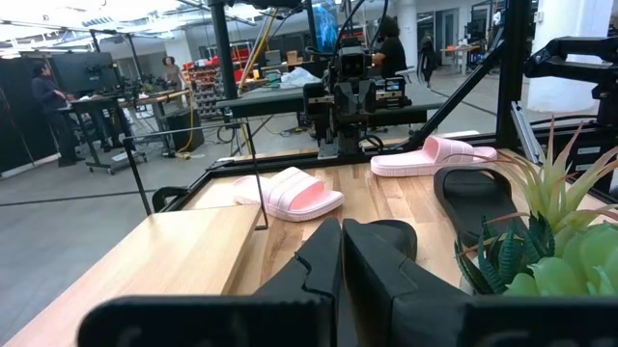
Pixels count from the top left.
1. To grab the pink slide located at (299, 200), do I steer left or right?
Left.
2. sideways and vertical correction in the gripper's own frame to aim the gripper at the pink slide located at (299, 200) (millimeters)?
32 mm left, then 164 mm down.
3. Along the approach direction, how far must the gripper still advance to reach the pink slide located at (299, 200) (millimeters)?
387 mm.
